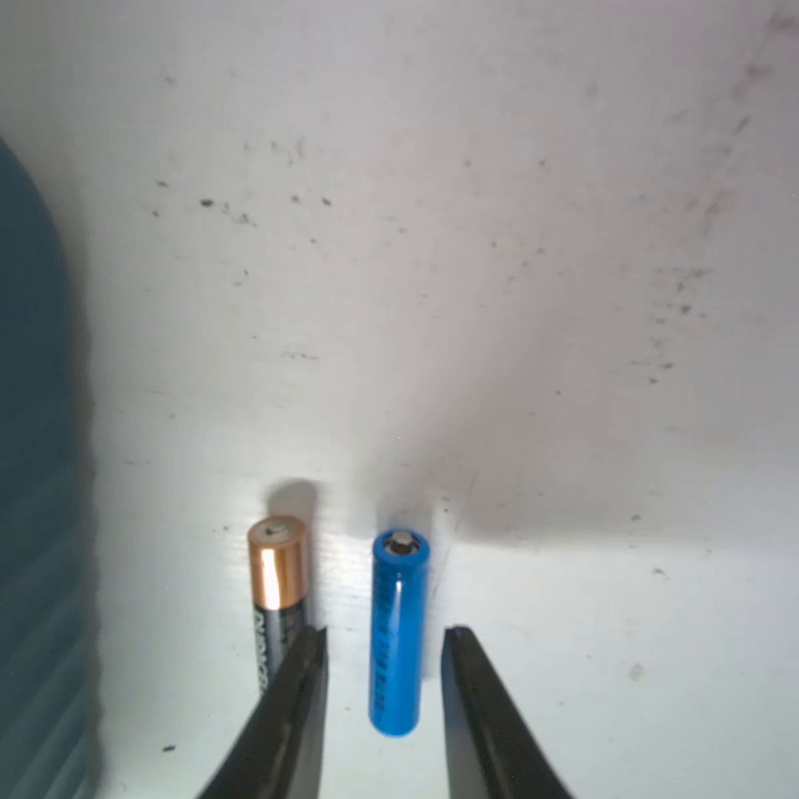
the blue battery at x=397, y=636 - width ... 1.3cm.
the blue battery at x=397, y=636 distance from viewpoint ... 10.6cm.
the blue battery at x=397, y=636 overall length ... 5.1cm.
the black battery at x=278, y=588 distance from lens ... 10.4cm.
